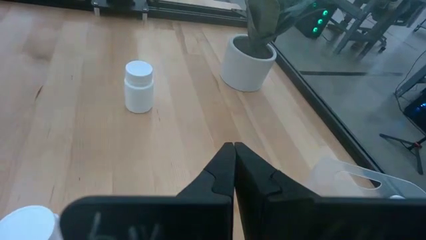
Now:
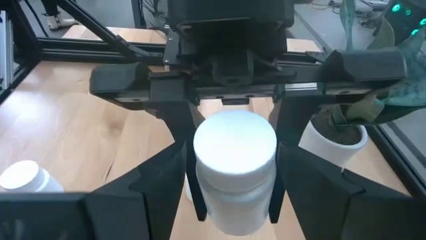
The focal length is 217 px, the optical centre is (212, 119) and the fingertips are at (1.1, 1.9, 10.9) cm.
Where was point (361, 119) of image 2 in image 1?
[269, 33]
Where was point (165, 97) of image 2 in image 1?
out of view
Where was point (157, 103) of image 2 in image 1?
out of view
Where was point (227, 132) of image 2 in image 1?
out of view
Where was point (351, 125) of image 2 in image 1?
[263, 42]
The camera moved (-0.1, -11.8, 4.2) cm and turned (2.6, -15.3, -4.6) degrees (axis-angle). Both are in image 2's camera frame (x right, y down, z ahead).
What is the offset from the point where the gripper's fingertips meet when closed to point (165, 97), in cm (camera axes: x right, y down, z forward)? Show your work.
In image 1: out of view, so can't triangulate
Depth ≈ 12.2 cm
Right of the camera = (x − centre x) × depth ÷ focal length = (165 − 212) × 12.2 ÷ 217 = -2.6 cm
Down from the camera = (y − centre y) × depth ÷ focal length = (97 − 119) × 12.2 ÷ 217 = -1.2 cm
From the fingertips = (right, down, depth) − fingertips = (-2.6, -1.2, 12.2) − (1.1, 1.9, 10.9) = (-3.7, -3.1, 1.3) cm
Between the fingers? no
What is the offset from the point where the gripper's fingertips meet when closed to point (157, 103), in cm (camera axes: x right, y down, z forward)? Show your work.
In image 1: out of view, so can't triangulate
Depth ≈ 12.2 cm
Right of the camera = (x − centre x) × depth ÷ focal length = (157 − 212) × 12.2 ÷ 217 = -3.1 cm
Down from the camera = (y − centre y) × depth ÷ focal length = (103 − 119) × 12.2 ÷ 217 = -0.9 cm
From the fingertips = (right, down, depth) − fingertips = (-3.1, -0.9, 12.2) − (1.1, 1.9, 10.9) = (-4.2, -2.8, 1.3) cm
Between the fingers? no
